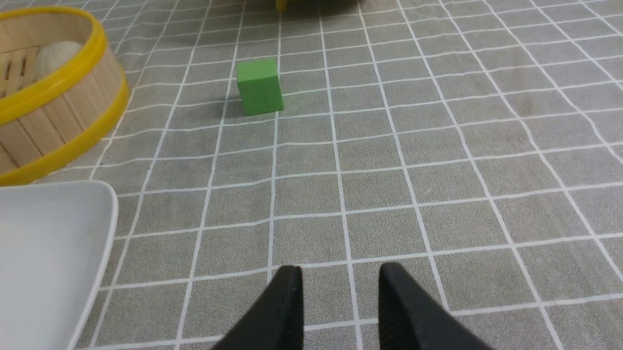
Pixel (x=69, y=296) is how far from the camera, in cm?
I'd say 26.4 centimeters.
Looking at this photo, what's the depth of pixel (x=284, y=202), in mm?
315 millimeters, roughly.
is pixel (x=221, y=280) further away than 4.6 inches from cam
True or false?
true
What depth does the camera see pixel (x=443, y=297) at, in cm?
Its depth is about 24.8 centimeters.
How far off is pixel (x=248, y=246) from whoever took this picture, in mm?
Estimated at 289 millimeters.
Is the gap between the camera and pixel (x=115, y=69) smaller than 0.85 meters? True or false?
true
